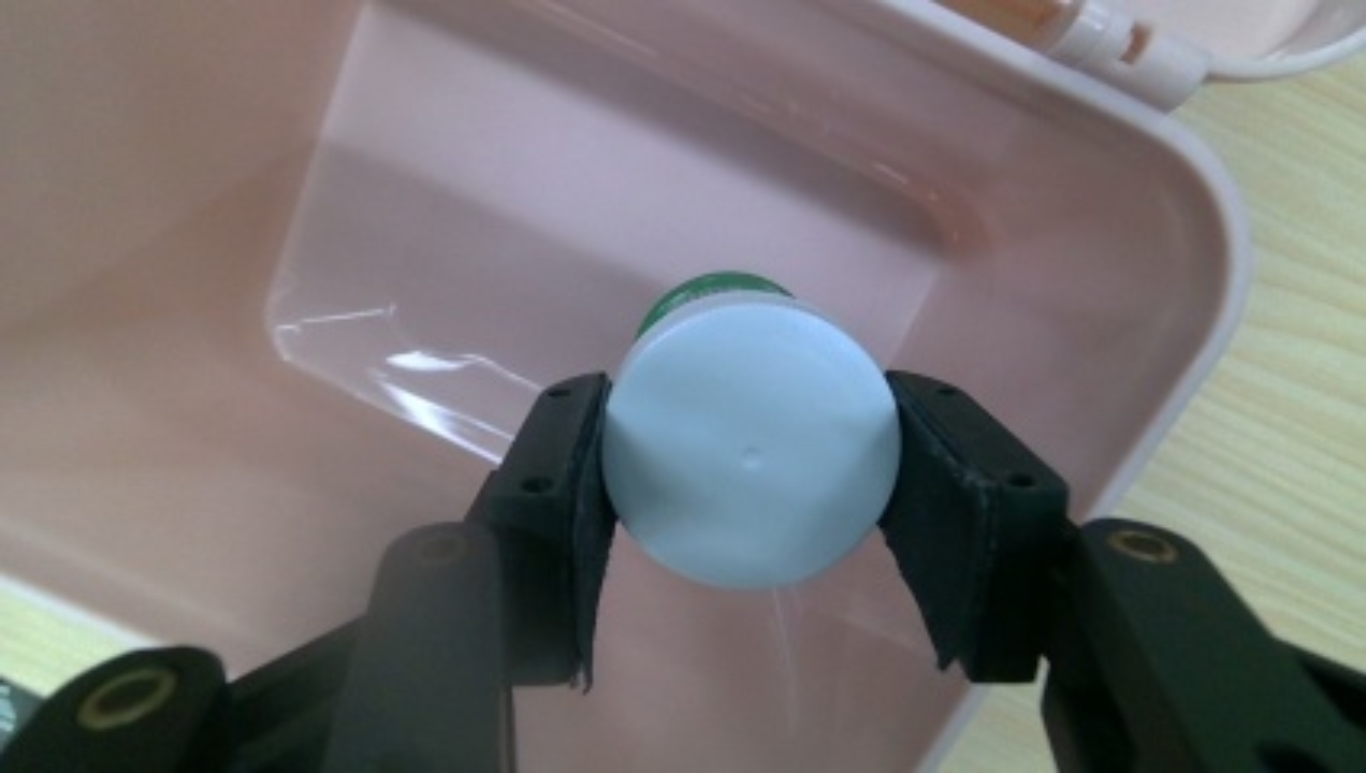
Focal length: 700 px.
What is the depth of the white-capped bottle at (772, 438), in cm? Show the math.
Physical span ≈ 3.8 cm
Opposite edges: (604, 438), (900, 438)
Span in the image = 900 - 604 = 296 px
Depth = focal length * physical span / span in the image = 700 * 3.8 / 296 = 9.0 cm
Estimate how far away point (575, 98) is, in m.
0.22
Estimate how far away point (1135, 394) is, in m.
0.11
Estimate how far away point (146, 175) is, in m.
0.18
